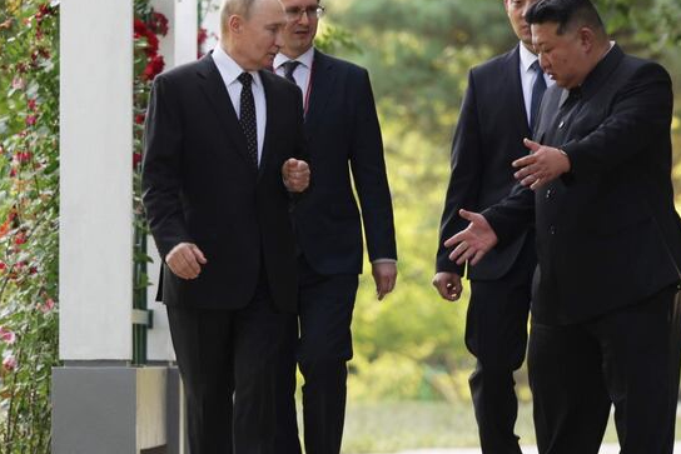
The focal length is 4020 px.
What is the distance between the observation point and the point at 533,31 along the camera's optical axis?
13161 mm

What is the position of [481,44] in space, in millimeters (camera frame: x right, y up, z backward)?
(1869, 2425, -53360)

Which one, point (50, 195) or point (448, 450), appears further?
point (448, 450)

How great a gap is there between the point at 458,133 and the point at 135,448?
2.36 metres

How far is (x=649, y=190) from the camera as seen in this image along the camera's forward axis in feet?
42.6

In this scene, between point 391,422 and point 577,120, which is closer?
point 577,120

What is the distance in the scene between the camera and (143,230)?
18.1 m

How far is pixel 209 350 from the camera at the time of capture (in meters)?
13.1

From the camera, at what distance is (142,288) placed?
61.0 feet

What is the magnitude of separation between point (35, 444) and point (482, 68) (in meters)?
3.35

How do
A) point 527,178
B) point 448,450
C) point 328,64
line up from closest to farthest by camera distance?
point 527,178
point 328,64
point 448,450

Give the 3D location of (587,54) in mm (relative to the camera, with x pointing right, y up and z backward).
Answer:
(810, 566, -13178)

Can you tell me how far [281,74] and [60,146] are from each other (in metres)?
2.01

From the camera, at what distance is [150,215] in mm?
12997

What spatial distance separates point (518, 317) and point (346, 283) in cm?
70

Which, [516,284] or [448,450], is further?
[448,450]

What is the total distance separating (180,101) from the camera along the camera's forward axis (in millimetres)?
13209

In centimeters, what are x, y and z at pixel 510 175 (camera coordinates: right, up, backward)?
(63, 19, -1482)

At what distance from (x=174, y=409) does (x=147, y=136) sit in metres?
5.95

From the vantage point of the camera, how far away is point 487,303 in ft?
48.2

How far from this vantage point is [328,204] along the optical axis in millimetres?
14750

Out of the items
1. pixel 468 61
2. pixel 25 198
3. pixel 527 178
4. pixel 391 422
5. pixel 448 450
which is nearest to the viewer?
pixel 527 178

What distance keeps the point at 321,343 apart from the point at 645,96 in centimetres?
188
